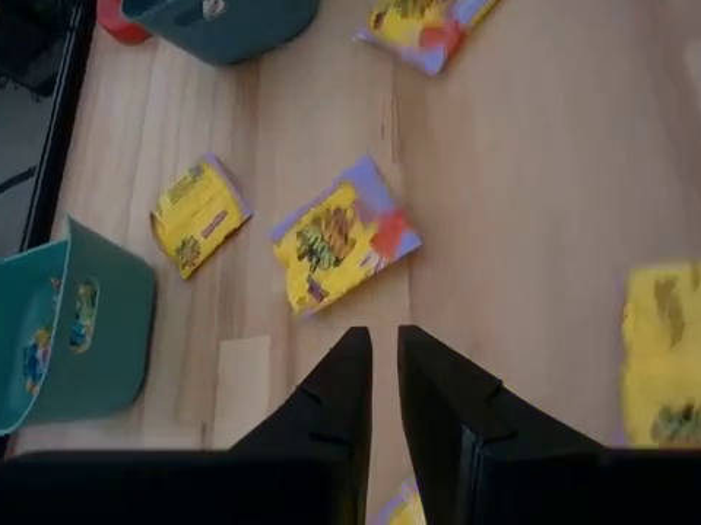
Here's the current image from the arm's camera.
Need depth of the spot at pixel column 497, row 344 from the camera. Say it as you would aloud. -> Nine inches.
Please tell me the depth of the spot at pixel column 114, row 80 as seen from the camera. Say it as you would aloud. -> Nineteen inches.
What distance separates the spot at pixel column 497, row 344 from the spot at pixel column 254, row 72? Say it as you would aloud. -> Eleven inches.
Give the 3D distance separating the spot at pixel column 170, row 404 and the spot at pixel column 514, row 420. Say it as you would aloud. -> Twelve inches.
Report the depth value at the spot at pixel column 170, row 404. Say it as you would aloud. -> Twelve inches.
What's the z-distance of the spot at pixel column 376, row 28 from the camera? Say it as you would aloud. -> Twelve inches.
